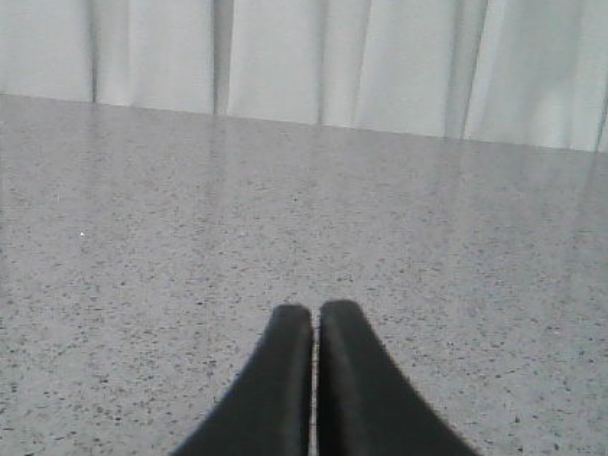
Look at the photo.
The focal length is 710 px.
Determine whether the spot at <65, 231> is positioned farther from the camera than the spot at <455, 413>. Write 1 for yes and 0 for no.
1
Is it the case that the spot at <384, 91> lies farther from the camera than the spot at <355, 243>? Write 1 for yes and 0 for no.
1
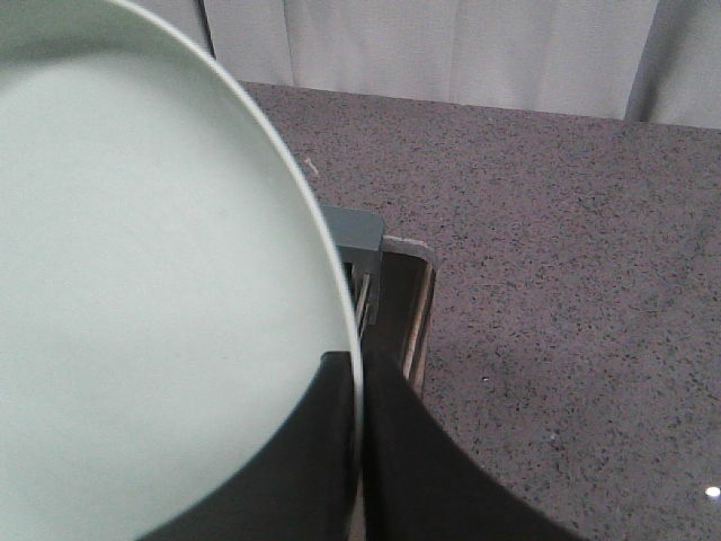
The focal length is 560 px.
Determine whether the spot at <523, 482> is positioned farther from the camera than the spot at <704, 124>. Write 1 for yes and 0 for no.
0
Is it the case that the spot at <503, 35> lies farther from the camera than the spot at <321, 343>? Write 1 for yes and 0 for no.
1
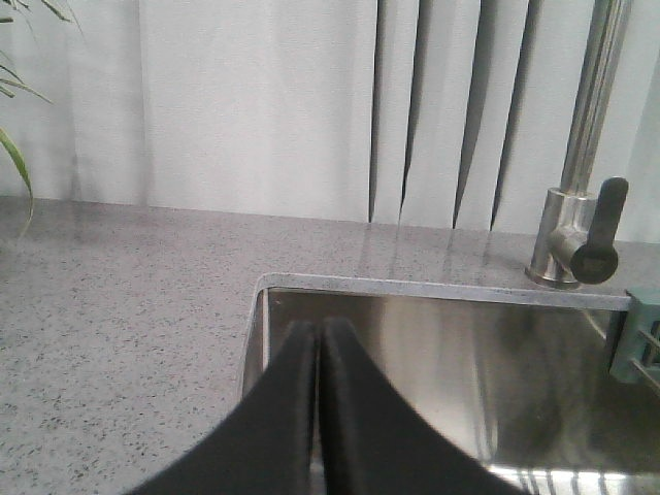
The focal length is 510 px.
Determine whether the spot at <502, 361> is positioned farther from the camera than the spot at <256, 153>. Write 1 for yes and 0 for no.
0
